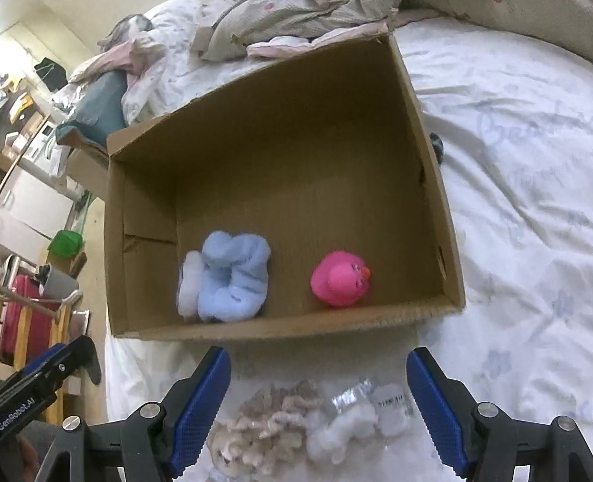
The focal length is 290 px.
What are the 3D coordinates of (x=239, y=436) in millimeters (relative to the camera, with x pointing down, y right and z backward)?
(146, -47, -185)

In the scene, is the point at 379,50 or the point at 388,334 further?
the point at 388,334

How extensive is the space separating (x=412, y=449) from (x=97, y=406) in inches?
56.96

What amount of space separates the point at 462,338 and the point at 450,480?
111mm

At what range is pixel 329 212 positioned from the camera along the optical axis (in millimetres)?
265

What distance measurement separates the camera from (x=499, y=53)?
315mm

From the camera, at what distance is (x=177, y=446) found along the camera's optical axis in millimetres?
58

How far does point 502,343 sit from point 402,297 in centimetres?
9.0

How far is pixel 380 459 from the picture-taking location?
16.6 cm

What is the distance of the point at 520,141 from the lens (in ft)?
0.755

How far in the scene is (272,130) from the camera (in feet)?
0.906

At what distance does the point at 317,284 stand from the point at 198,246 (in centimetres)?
15.7

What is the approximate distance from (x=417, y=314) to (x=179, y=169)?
0.974 ft

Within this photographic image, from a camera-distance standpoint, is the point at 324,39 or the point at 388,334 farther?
the point at 324,39

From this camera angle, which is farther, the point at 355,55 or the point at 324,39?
the point at 324,39

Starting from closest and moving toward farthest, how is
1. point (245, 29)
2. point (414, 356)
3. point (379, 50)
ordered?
1. point (414, 356)
2. point (379, 50)
3. point (245, 29)

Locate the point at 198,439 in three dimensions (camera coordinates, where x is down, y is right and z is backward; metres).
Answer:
(0.059, -0.031, -0.071)

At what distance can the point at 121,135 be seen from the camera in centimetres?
27.8

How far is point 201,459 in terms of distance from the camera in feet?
0.716

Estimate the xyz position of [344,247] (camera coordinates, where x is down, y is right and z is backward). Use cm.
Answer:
(0.6, 4.1, -25.4)

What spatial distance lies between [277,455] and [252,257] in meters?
0.167

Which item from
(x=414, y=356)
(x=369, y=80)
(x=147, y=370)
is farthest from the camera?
(x=147, y=370)

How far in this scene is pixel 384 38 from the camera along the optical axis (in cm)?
15.9
